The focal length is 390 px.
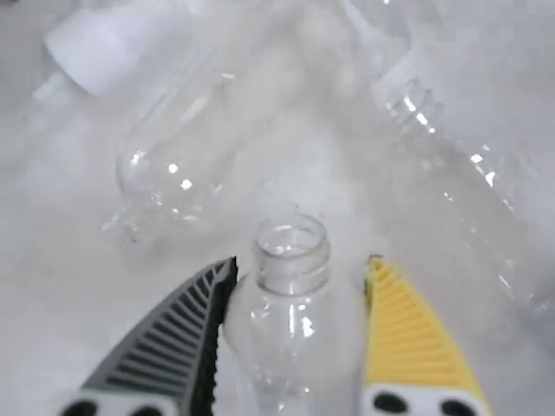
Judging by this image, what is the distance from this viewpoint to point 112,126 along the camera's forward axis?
15.2 centimetres

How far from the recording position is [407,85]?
0.149 meters

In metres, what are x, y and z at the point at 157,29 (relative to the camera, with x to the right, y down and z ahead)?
(-0.044, -0.065, 0.142)

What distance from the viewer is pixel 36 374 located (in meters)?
0.182

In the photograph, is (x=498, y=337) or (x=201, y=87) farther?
(x=498, y=337)

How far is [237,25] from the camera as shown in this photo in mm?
142

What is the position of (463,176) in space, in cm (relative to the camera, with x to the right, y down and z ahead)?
(7.5, -1.3, 15.9)

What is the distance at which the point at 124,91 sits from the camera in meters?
0.148

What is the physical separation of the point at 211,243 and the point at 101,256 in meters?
0.047

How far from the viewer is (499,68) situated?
0.148m

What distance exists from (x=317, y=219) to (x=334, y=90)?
0.169 feet

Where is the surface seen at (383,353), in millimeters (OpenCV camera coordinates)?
(24, 33, 91)

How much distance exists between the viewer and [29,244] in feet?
0.542

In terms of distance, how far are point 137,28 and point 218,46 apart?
0.030m

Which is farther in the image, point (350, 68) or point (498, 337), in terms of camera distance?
point (498, 337)

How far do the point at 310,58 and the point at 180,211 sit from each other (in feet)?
0.259

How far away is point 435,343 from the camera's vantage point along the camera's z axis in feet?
0.303

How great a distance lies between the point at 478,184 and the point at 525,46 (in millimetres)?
54

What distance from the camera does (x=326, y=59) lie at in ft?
0.478

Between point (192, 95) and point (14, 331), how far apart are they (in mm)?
134
